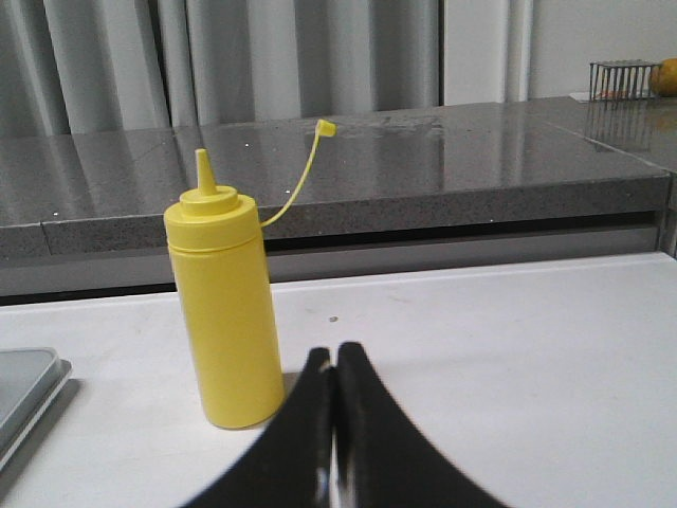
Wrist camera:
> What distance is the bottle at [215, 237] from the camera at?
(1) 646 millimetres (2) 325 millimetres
(2)
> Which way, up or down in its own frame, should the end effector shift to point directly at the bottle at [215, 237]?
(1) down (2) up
(1)
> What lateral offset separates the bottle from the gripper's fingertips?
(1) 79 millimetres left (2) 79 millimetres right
(1)
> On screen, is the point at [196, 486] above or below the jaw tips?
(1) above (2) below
(2)
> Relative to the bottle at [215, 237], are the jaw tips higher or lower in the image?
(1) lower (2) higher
(1)
